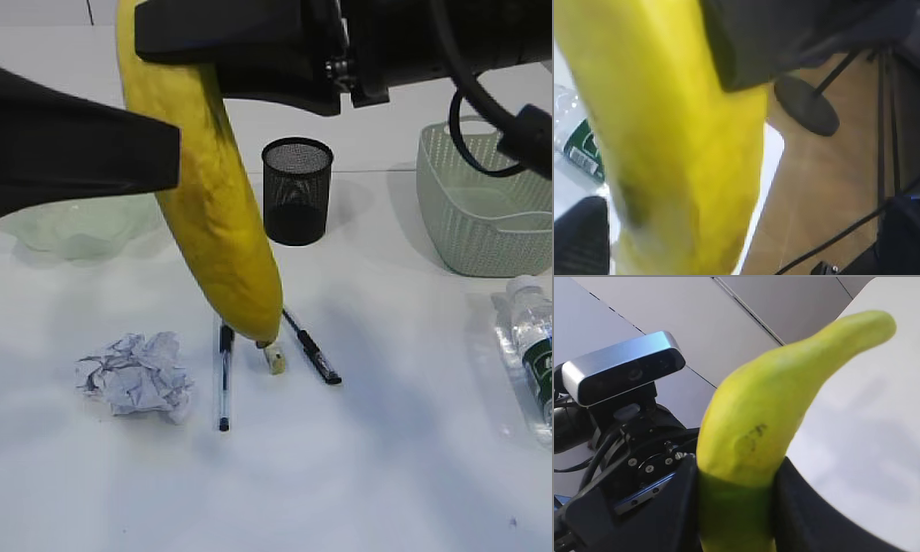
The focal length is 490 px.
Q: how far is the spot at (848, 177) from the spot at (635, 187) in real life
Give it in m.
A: 2.20 m
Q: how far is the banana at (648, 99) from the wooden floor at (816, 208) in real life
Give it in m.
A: 1.91 m
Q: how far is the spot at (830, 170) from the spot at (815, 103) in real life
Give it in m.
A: 0.37 m
